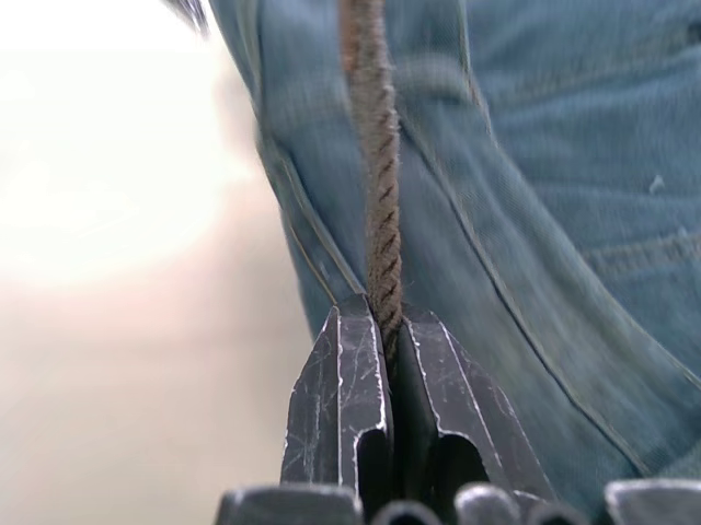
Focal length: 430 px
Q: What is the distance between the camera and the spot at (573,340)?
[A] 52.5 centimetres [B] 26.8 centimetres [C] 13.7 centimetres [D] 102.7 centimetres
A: C
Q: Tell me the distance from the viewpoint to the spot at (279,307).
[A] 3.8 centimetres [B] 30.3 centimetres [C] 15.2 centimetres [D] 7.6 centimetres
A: C
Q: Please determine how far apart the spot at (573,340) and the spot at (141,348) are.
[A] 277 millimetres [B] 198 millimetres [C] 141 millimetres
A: C
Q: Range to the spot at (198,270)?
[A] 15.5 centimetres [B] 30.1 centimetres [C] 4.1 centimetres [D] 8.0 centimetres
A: A
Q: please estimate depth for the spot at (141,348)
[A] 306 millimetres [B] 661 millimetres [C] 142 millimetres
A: C
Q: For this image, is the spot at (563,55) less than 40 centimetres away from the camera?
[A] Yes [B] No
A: A
